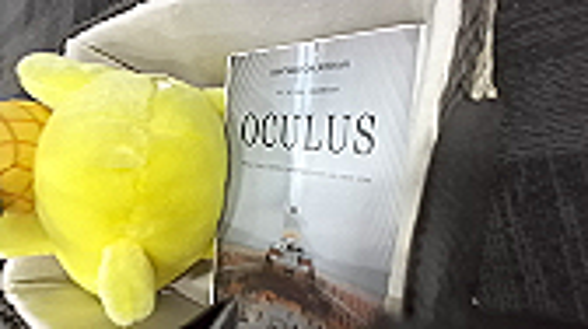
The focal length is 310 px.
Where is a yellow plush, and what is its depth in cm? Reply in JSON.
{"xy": [148, 246], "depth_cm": 25.0}
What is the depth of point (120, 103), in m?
0.233
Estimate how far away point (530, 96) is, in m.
0.240
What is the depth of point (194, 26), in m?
0.252
